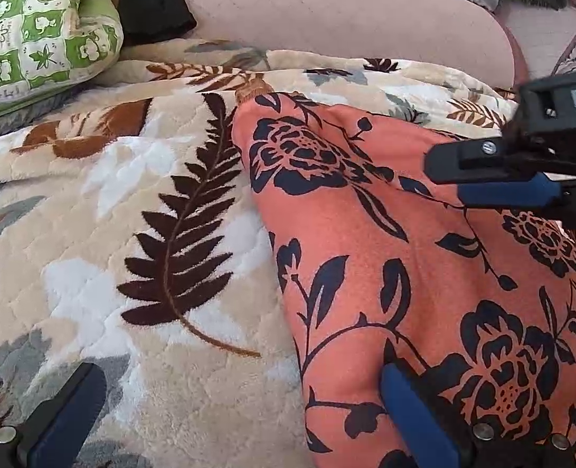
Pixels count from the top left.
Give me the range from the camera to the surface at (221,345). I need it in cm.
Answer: 14.0 centimetres
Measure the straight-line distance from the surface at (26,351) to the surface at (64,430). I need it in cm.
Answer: 8.8 centimetres
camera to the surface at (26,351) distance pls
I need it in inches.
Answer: 4.5 inches
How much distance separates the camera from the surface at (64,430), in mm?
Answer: 60 millimetres
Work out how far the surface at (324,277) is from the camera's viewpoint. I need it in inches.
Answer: 4.8 inches
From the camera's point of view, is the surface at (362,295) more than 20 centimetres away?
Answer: No
